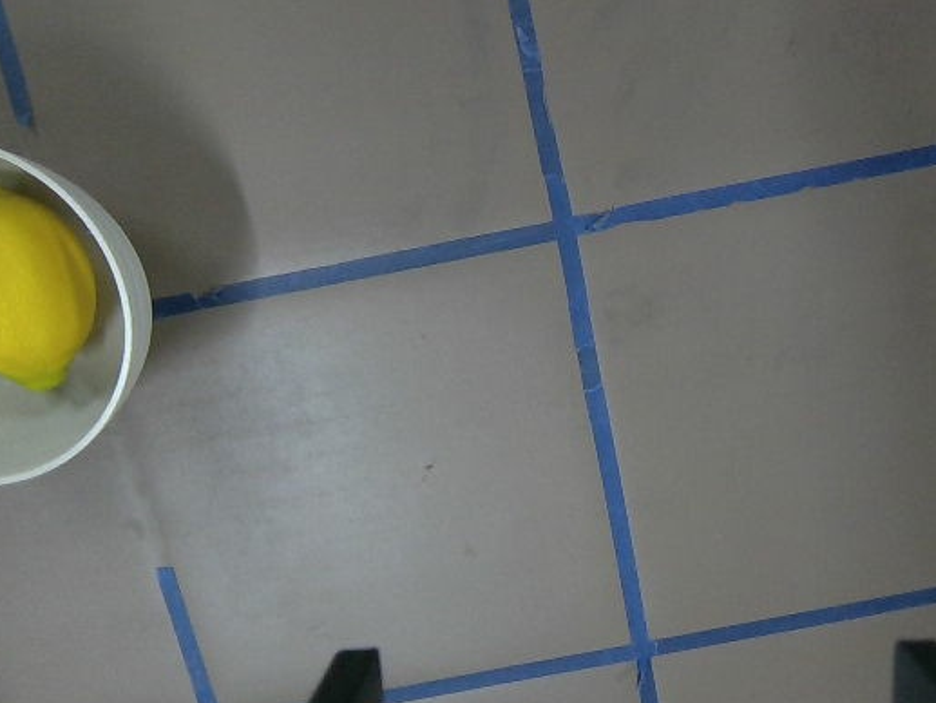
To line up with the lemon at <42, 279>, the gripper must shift left.
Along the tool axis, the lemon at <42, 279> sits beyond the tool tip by 21.8 cm.
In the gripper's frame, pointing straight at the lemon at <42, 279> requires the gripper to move up.
